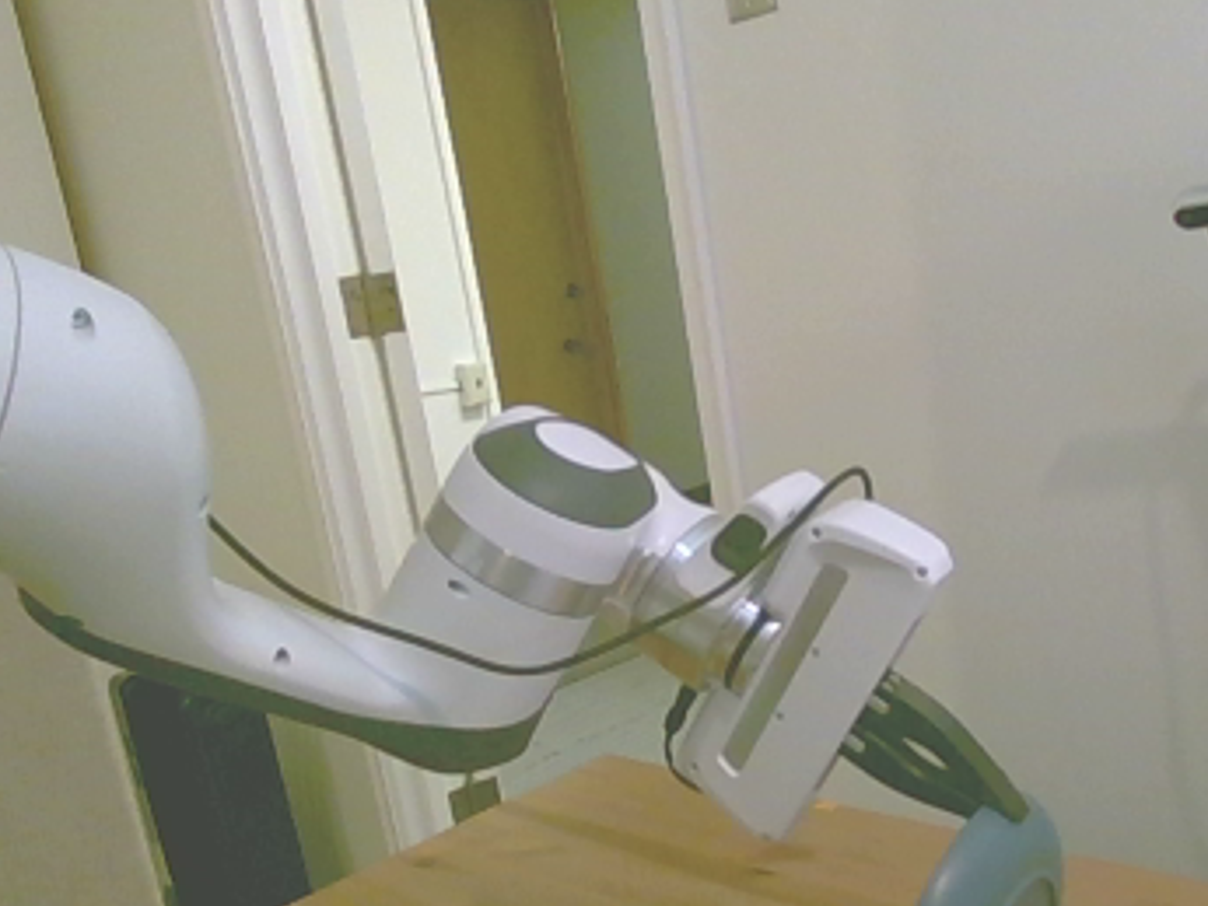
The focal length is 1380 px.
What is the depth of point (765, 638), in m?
0.72
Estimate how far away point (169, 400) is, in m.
0.49
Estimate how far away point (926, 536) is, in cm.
69.5
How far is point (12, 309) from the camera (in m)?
0.46
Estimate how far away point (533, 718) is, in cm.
69.1
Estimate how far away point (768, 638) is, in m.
0.72
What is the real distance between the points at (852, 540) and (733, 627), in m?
0.08
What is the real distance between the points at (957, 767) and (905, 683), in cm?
5.2
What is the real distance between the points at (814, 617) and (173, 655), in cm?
30.2
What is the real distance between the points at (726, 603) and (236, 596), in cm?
23.1
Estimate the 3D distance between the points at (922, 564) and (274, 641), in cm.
30.1
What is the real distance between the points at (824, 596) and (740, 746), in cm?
10.7
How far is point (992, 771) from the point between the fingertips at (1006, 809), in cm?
2.1
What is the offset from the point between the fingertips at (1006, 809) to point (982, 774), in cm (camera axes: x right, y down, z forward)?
-1.4, -1.9, -0.9
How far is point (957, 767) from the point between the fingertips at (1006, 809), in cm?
3.6
